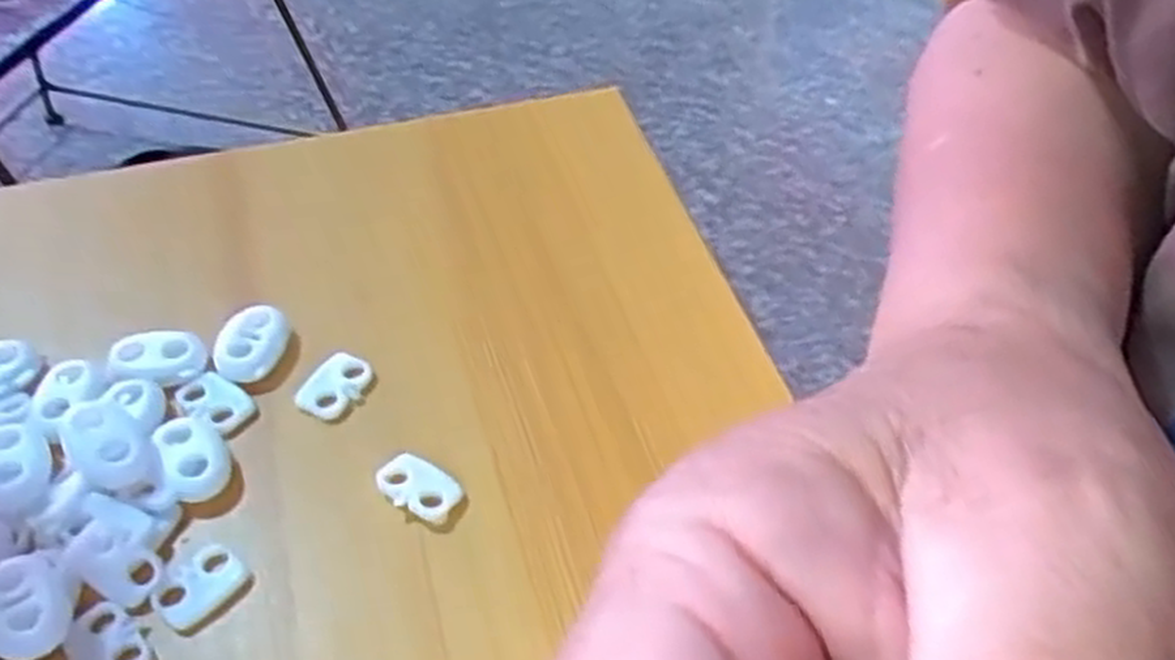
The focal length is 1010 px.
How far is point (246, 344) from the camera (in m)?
0.24
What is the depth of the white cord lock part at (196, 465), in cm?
22.4
